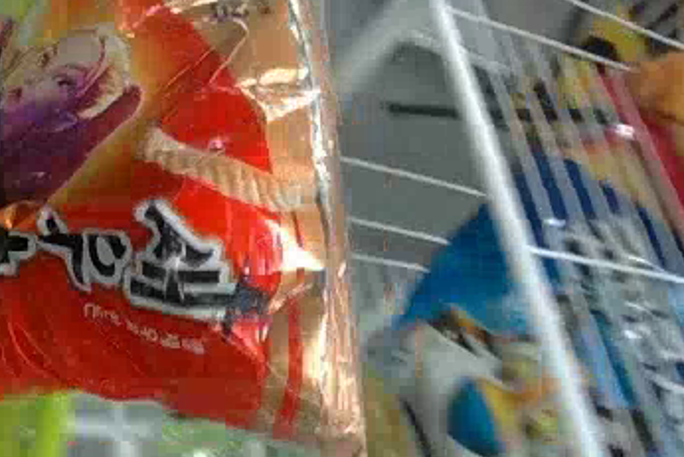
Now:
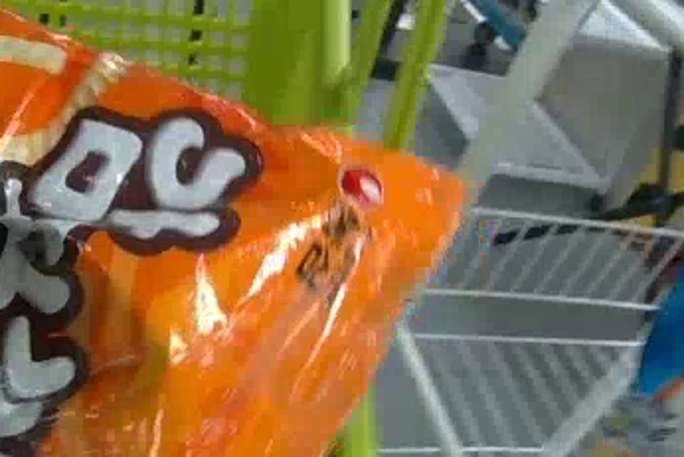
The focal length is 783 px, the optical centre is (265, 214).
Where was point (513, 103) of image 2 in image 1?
[343, 81]
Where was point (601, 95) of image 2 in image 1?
out of view
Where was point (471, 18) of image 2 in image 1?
out of view
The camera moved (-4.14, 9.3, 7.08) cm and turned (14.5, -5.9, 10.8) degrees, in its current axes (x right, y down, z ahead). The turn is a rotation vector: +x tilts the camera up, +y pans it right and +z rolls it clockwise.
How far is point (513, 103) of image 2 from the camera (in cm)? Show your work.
Match in image 1: (343, 81)
Lens distortion: small
Without the rotation = (343, 81) rotated by (-14.5, 5.9, -10.8) degrees = (416, 259)
Parallax in y = 259 - 103 = 156 px
Pixels from centre = 259 - 214 = 45 px
Depth = (focal length * move down - pixels from centre * move ahead) / parallax = (783 * 9.3 - 45 * 7.08) / 156 = (7281.9 - 318.6) / 156 = 6963.3 / 156 = 44.6 cm
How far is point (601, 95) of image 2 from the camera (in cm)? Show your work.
Match in image 1: out of view, so can't triangulate
Depth ≈ 223.6 cm
